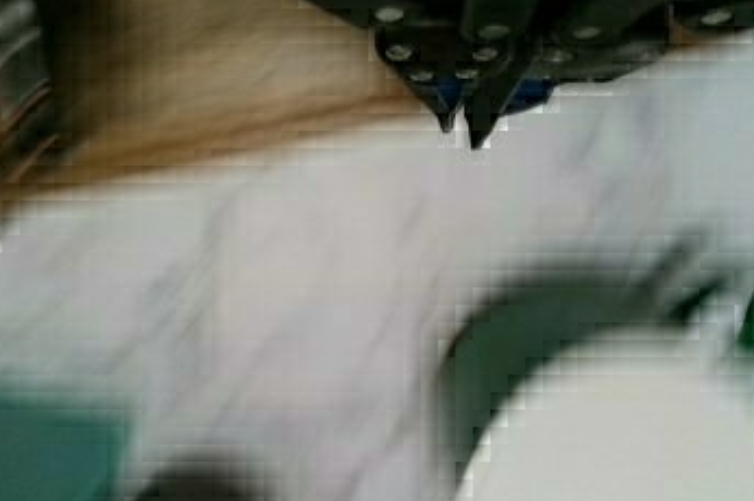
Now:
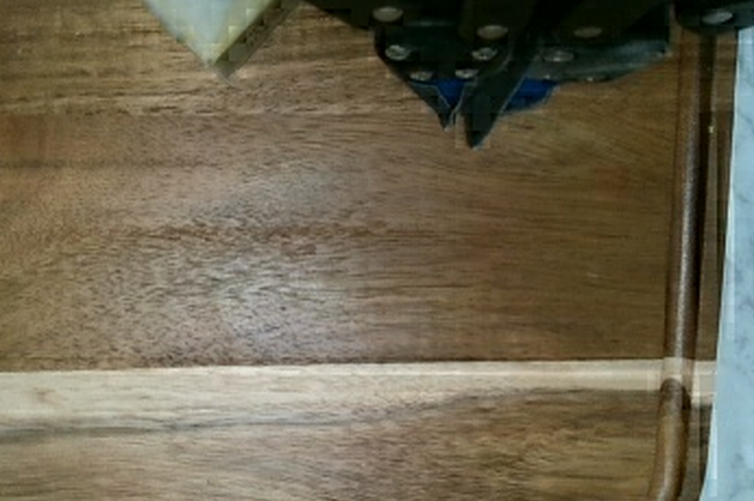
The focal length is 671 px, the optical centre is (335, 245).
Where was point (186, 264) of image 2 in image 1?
out of view
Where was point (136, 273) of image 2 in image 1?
out of view
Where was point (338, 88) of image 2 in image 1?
out of view
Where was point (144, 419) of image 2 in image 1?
out of view
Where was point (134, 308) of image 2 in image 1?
out of view
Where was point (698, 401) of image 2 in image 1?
out of view
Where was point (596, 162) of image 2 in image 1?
out of view
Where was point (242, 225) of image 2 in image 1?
out of view
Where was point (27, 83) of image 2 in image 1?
out of view
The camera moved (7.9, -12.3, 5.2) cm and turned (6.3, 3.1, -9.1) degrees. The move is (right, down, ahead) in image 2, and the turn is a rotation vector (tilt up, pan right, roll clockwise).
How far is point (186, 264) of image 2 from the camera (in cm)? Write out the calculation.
Same point in image 1: out of view, so can't triangulate
Estimated depth ≈ 19.3 cm
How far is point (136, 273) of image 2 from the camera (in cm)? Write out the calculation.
Same point in image 1: out of view, so can't triangulate
Estimated depth ≈ 19.3 cm
